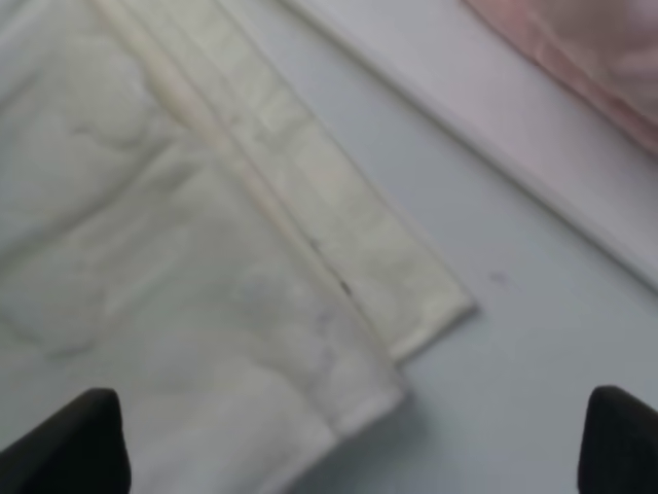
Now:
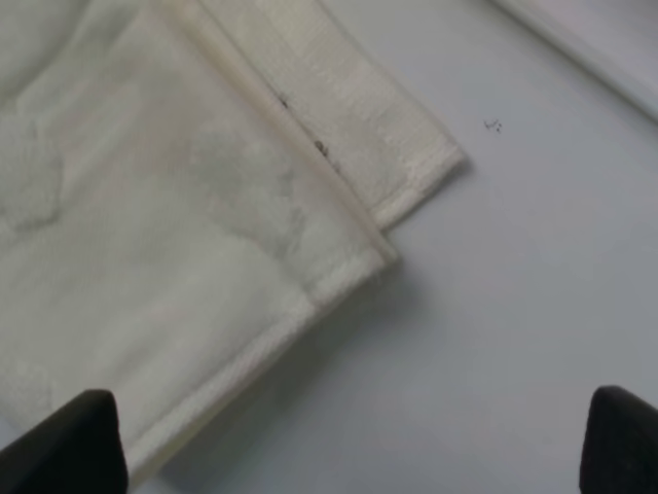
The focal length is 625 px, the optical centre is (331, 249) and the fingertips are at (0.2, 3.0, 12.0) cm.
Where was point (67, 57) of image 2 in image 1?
[126, 199]
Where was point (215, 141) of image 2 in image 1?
[258, 283]
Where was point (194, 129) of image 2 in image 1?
[239, 270]
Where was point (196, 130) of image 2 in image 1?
[240, 271]
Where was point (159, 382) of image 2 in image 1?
out of view
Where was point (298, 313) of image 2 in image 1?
[320, 445]
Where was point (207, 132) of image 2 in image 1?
[250, 273]
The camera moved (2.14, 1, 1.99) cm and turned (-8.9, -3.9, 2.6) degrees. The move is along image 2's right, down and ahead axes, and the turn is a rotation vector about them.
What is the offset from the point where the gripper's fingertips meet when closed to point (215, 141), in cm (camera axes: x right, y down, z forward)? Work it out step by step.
In image 1: (258, 283)
Lens distortion: small
Without the rotation = (258, 283) rotated by (8.9, 3.9, -2.6) degrees = (300, 188)
Disparity in x = 300 - 215 = 85 px
Pixels from centre = 300 - 331 = -31 px
Depth = (focal length · move right - pixels from centre · move ahead) / disparity = (625 · 2.14 - (-31) · 1.99) / 85 = (1337.5 - (-61.69)) / 85 = 1399.19 / 85 = 16.5 cm
Right of the camera = (x - centre x) · depth / focal length = (215 - 331) · 16.5 / 625 = -3.1 cm
Down from the camera = (y - centre y) · depth / focal length = (141 - 249) · 16.5 / 625 = -2.9 cm
From the fingertips = (right, down, depth) - fingertips = (-3.1, -2.9, 16.5) - (0.2, 3.0, 12.0) = (-3.3, -5.9, 4.5) cm
Would closing now pinch that exact spot? no
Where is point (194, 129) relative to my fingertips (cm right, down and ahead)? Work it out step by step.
In image 1: (239, 270)
Lens distortion: small
Without the rotation = (239, 270) rotated by (8.9, 3.9, -2.6) degrees = (281, 176)
Disparity in x = 281 - 194 = 87 px
Pixels from centre = 281 - 331 = -50 px
Depth = (focal length · move right - pixels from centre · move ahead) / disparity = (625 · 2.14 - (-50) · 1.99) / 87 = (1337.5 - (-99.5)) / 87 = 1437 / 87 = 16.5 cm
Right of the camera = (x - centre x) · depth / focal length = (194 - 331) · 16.5 / 625 = -3.6 cm
Down from the camera = (y - centre y) · depth / focal length = (129 - 249) · 16.5 / 625 = -3.2 cm
From the fingertips = (right, down, depth) - fingertips = (-3.6, -3.2, 16.5) - (0.2, 3.0, 12.0) = (-3.8, -6.2, 4.5) cm
Would closing now pinch that exact spot? no
